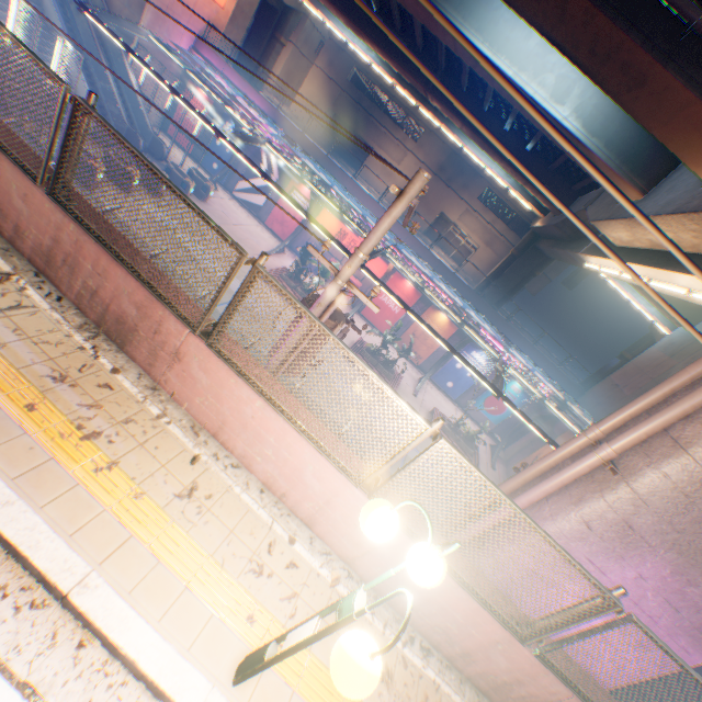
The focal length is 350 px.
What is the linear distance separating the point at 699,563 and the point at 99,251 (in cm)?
863

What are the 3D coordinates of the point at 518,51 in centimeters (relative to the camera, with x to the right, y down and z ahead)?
(524, -940, 1100)

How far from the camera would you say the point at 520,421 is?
25.4 metres

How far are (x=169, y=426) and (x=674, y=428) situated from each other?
21.8 ft

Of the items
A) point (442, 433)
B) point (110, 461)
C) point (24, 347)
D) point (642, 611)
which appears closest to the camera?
point (110, 461)

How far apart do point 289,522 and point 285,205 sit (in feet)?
87.2

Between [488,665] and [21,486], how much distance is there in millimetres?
5308

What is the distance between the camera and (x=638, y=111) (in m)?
7.78

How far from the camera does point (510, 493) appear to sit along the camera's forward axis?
6.57 m

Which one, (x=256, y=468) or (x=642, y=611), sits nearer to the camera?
(x=256, y=468)

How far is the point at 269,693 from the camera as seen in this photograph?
3.08m

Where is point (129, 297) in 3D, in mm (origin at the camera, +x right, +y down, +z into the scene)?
(-2642, -636, 4195)

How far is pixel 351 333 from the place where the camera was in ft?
80.6

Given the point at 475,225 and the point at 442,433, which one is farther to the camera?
the point at 475,225

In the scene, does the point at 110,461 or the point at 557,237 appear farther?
the point at 557,237

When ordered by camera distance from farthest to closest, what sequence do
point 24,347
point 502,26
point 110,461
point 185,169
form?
point 185,169
point 502,26
point 24,347
point 110,461

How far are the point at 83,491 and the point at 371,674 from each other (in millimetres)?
2969

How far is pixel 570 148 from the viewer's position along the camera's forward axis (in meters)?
1.95

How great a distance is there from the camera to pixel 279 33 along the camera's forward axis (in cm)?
3209

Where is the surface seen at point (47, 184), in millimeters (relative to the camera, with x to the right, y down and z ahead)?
(-3699, -2027, 4281)

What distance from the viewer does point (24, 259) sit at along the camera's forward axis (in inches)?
178

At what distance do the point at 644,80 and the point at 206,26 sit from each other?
99.9 feet

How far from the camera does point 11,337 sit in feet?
12.4
